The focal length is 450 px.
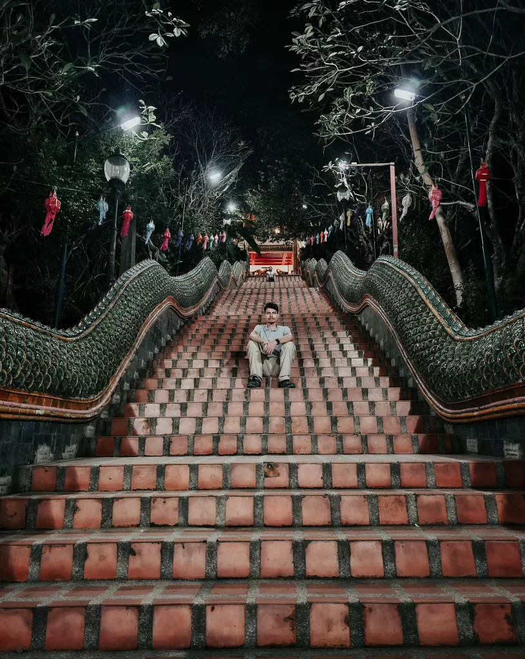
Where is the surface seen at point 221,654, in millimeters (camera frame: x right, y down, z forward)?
(-181, 1451, 1998)

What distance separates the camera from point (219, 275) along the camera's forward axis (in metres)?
14.3

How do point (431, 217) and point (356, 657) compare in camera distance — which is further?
point (431, 217)

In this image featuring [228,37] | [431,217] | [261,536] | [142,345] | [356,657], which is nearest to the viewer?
[356,657]

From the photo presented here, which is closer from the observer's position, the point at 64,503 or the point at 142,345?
the point at 64,503

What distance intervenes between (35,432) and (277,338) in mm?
2753

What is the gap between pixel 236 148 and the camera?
20906mm

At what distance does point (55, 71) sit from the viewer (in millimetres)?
9156

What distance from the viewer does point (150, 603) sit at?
6.84 feet

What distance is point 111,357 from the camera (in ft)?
15.3

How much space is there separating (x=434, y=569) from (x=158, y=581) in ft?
4.90

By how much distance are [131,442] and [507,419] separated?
307cm

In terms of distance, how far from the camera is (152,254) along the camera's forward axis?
1574 cm

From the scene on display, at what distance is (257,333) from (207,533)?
9.84 ft

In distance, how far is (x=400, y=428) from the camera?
4.17m

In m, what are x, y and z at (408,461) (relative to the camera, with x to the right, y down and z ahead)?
(1.04, 0.94, 3.20)

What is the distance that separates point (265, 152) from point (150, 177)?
1264cm

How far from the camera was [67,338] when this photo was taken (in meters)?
4.01

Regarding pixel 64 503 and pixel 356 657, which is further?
pixel 64 503

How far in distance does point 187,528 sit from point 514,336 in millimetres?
2511

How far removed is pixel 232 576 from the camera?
242cm

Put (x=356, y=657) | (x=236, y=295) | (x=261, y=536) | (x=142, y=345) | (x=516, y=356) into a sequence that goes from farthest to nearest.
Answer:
(x=236, y=295) > (x=142, y=345) > (x=516, y=356) > (x=261, y=536) > (x=356, y=657)

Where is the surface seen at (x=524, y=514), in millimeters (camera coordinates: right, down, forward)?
(1621, 1148, 2773)
